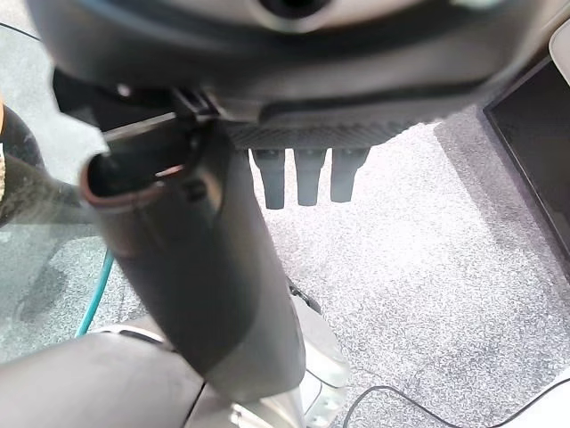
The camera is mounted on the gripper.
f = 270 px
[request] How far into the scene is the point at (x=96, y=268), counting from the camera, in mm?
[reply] About 577 millimeters.
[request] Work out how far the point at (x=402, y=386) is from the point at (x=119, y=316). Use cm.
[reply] About 58.8 centimeters, straight-line.
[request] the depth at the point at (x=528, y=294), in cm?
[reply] That's 55.9 centimeters.
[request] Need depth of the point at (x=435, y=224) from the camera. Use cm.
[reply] Close to 58.6 centimeters.
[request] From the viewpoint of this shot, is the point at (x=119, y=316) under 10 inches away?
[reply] No.
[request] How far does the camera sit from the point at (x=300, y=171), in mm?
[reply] Approximately 112 millimeters.
